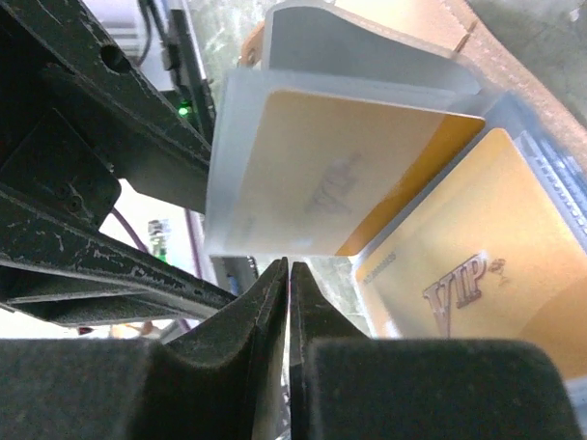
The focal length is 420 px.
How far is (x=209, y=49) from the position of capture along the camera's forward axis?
1.069 ft

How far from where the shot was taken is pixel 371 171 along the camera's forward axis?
113 millimetres

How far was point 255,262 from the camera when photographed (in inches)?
12.77

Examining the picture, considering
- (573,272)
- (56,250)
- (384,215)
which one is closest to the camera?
(573,272)

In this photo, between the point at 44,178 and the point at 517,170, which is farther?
the point at 44,178

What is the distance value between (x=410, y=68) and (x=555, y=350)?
0.246 ft

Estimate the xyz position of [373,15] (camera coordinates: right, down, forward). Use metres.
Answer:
(0.027, -0.070, 0.141)

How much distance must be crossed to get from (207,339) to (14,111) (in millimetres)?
100

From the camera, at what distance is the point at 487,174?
3.95 inches

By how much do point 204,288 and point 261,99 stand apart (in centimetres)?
6.5

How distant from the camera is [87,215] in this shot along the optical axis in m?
0.16

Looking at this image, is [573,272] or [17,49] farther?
[17,49]

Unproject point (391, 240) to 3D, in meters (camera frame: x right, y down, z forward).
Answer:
(0.033, 0.007, 0.139)

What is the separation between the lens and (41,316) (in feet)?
0.50

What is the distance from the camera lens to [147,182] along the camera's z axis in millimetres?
156

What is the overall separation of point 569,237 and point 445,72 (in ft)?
0.17

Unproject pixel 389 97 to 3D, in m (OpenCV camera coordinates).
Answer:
(0.022, -0.028, 0.094)

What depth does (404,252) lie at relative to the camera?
0.13 m

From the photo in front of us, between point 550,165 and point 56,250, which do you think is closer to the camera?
point 550,165

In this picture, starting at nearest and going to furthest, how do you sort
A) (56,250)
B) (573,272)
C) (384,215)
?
(573,272), (56,250), (384,215)

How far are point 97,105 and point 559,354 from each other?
0.441ft

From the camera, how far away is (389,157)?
109mm

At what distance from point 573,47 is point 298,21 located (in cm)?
6.3
